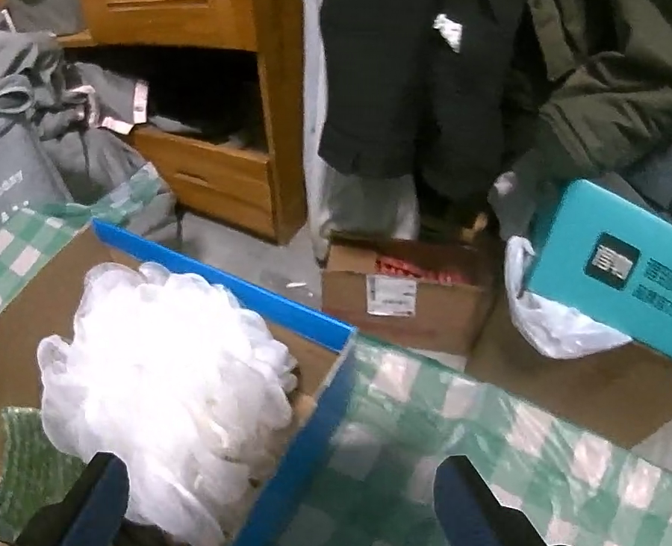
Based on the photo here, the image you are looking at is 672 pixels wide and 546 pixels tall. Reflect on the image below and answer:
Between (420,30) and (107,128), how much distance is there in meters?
0.740

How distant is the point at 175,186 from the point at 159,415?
827mm

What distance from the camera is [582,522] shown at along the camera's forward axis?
10.57 inches

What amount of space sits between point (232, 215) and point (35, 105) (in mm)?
465

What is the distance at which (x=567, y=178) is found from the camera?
40.5cm

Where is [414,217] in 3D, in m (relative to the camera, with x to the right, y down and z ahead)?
(0.142, -0.101, 0.823)

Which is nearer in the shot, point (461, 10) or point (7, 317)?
point (7, 317)

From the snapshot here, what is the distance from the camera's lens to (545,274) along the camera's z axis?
17.98 inches

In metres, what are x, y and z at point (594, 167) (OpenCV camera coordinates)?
(0.247, -0.108, 0.384)

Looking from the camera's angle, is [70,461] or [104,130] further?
[104,130]

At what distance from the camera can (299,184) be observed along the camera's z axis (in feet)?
2.846

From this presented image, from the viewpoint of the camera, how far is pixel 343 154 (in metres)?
0.537

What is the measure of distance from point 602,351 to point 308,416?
430 millimetres

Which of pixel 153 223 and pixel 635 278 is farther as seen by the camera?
pixel 153 223

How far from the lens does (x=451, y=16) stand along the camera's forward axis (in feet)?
1.427

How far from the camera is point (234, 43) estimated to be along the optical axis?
0.619 meters

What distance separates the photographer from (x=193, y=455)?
201 millimetres

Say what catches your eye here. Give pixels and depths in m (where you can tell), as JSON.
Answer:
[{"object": "green sparkly scrubber", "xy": [32, 464], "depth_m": 0.219}, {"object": "teal box", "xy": [667, 299], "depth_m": 0.401}, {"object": "checked cloth", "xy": [611, 512], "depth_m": 0.270}, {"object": "white mesh bath puff", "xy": [166, 374]}]
